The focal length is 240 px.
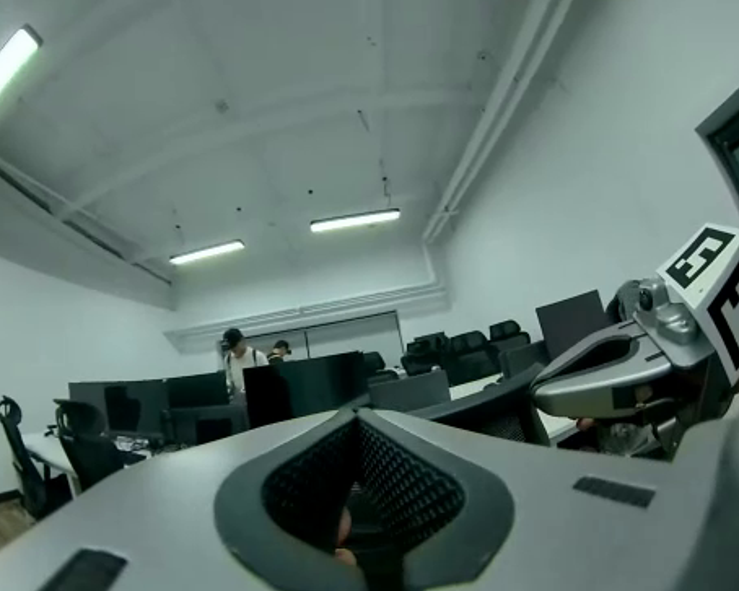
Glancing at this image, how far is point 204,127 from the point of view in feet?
6.235

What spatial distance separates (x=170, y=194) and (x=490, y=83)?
4166 mm

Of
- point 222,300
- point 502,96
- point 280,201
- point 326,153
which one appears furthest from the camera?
point 222,300

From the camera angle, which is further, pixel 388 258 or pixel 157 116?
pixel 388 258

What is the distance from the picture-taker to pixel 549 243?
211.3 cm

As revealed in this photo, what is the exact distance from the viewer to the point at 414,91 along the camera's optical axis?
1.991 meters

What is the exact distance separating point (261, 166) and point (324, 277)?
2211 mm

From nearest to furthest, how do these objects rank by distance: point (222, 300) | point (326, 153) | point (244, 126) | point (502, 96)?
point (502, 96)
point (244, 126)
point (326, 153)
point (222, 300)

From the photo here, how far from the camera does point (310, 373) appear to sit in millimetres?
1147

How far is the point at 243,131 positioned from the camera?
195.6cm

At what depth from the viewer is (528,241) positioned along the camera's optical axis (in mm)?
2407

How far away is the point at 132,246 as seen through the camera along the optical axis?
3.219 metres

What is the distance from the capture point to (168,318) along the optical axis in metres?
4.156

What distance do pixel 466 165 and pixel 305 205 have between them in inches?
93.75

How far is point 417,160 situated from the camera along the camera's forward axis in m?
3.121

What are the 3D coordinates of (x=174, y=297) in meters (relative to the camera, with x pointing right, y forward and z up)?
(-4.122, 4.327, -0.059)

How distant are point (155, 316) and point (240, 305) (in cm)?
177.1

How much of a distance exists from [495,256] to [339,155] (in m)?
2.391

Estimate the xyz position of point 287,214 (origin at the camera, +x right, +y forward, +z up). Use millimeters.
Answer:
(-1263, 3543, 1264)

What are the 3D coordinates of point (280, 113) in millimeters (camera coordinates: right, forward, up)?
(-829, 1927, 1760)

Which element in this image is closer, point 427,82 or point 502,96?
point 502,96

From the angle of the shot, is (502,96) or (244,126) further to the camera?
(244,126)

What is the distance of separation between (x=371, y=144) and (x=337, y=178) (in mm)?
703
